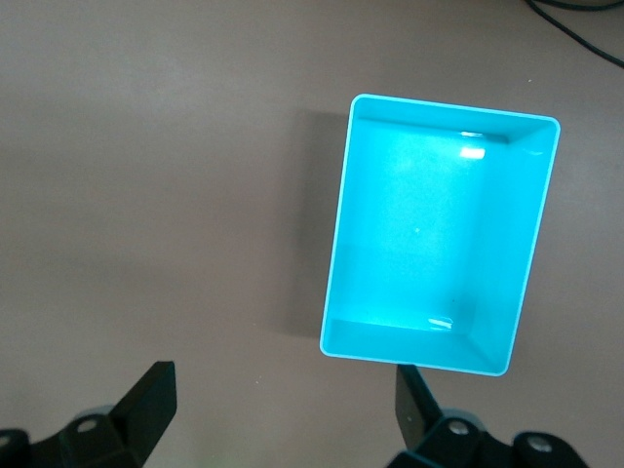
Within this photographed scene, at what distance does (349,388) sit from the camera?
591mm

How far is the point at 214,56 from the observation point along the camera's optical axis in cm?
51.7

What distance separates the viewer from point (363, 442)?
1.987 feet

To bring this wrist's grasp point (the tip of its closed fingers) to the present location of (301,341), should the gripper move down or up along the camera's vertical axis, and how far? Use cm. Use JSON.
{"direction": "down", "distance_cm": 10.4}

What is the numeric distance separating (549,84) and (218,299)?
0.560m

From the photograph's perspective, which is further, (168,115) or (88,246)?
(88,246)

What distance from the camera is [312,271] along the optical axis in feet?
1.843

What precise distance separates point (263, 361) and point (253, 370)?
0.024m

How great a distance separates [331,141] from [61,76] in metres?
0.393

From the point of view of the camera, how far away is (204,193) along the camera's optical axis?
21.58 inches

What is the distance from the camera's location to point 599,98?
1.673ft

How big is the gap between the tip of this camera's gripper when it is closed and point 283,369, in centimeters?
45.3

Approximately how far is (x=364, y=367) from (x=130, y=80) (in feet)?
1.781

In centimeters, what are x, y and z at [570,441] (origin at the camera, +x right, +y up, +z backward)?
(40.7, -32.6, -59.3)

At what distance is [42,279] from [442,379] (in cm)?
63.9

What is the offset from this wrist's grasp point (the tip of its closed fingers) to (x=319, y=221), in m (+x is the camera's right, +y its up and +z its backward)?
(0.018, 0.080, -0.385)

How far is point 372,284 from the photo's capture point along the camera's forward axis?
55.9cm

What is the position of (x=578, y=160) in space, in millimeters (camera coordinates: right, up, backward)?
(370, 105, -524)

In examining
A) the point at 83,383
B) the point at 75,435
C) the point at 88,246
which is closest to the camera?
the point at 75,435

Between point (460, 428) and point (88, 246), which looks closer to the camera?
point (460, 428)

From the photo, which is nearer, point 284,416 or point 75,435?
point 75,435

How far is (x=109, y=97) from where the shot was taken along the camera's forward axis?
53.0 cm

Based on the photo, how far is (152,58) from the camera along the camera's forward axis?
520mm

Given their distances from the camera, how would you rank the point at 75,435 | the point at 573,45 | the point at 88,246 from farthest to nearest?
the point at 88,246, the point at 573,45, the point at 75,435

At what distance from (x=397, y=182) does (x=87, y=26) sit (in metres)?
0.481

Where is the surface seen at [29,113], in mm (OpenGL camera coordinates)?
(-410, 176, -538)

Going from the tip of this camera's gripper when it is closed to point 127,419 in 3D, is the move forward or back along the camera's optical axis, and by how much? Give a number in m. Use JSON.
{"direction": "back", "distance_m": 0.051}
